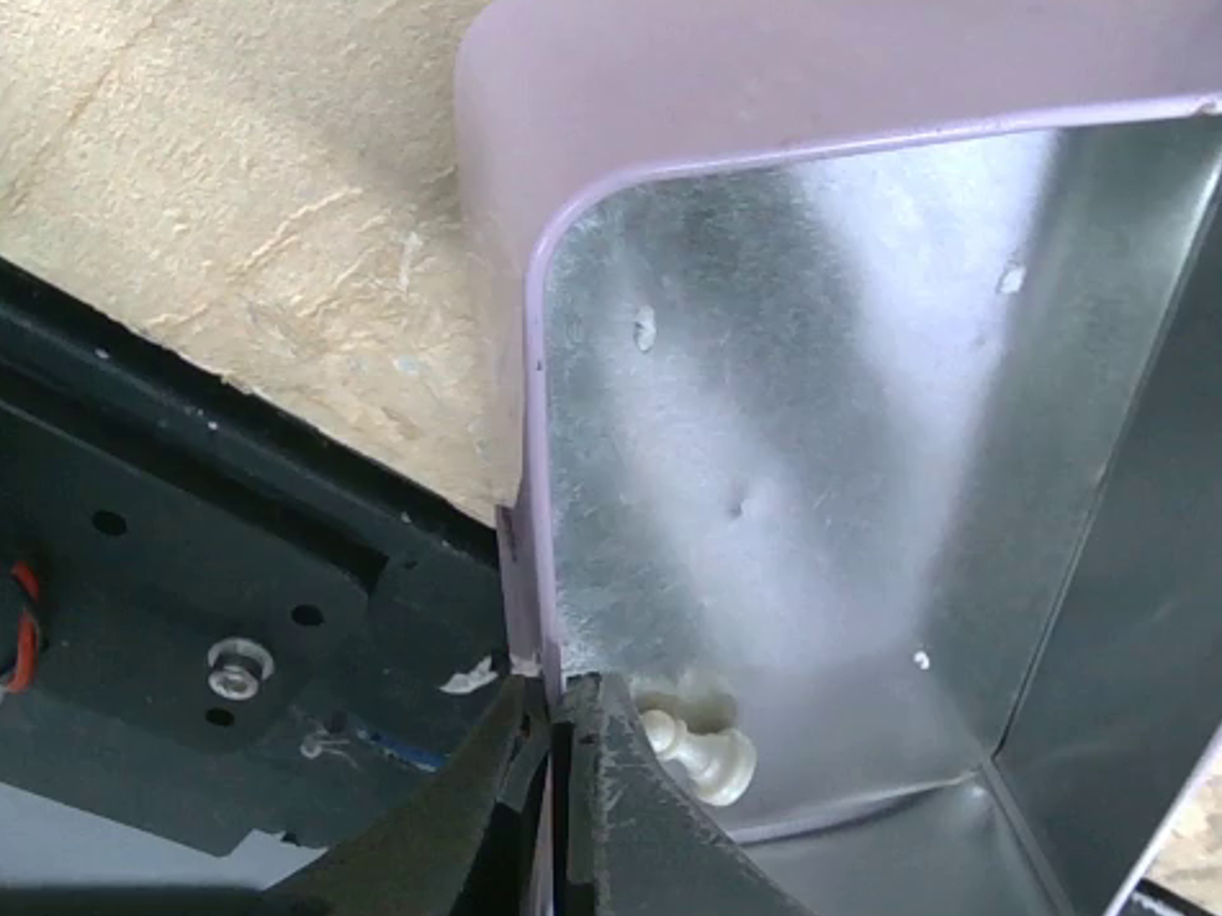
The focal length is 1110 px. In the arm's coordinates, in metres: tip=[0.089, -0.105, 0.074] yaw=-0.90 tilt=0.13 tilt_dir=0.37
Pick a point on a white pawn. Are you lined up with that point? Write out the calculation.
White pawn: at (716, 757)
Going straight down, the gripper lands at: (573, 486)
Offset right in the picture ≈ 0.027 m
Offset up in the picture ≈ -0.072 m
Picture right, in the arm's axes = (cos(yaw), sin(yaw)) = (cos(-0.90), sin(-0.90)) = (0.622, -0.783)
Picture up, in the arm's axes = (-sin(yaw), cos(yaw)) = (0.783, 0.622)
Move = offset right × picture right + offset up × picture up = 0.027 × (0.622, -0.783) + (-0.072) × (0.783, 0.622) = (-0.040, -0.066) m
Goal = tip + move = (0.089, -0.105) + (-0.040, -0.066) = (0.049, -0.171) m
Length of the move = √((-0.040)² + (-0.066)²) = 0.077 m
Lined up (within 0.02 m)? 0.077 ≥ 0.02, so no
